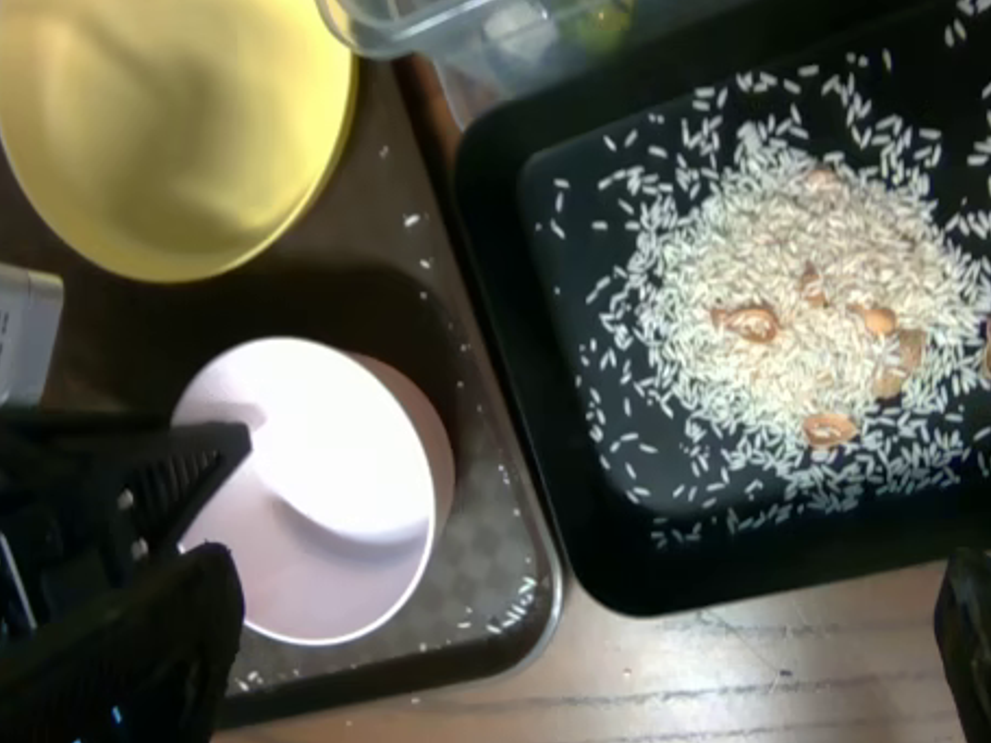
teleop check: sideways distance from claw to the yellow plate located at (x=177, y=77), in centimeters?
18 centimeters to the left

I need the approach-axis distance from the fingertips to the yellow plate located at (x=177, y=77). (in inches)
10 inches

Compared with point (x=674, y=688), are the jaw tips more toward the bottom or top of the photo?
top

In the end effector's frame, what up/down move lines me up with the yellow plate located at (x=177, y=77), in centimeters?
5 centimeters up

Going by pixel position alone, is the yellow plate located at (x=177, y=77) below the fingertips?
no

